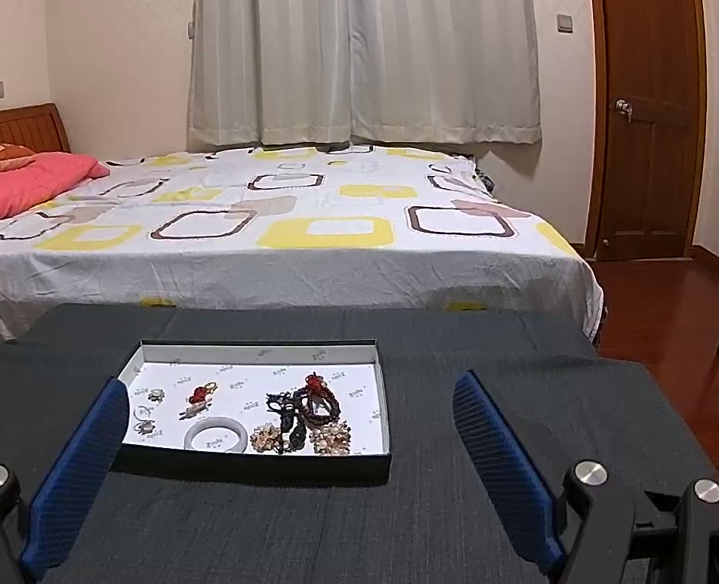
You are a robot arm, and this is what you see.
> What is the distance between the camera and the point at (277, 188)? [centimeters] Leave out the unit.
133.8
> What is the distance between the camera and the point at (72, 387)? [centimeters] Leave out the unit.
53.2
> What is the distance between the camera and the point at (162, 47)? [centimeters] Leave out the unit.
194.0
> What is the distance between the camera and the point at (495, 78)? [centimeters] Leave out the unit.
192.7
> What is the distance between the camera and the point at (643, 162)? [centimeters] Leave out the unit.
211.3
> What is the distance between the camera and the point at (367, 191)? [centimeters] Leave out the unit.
126.7
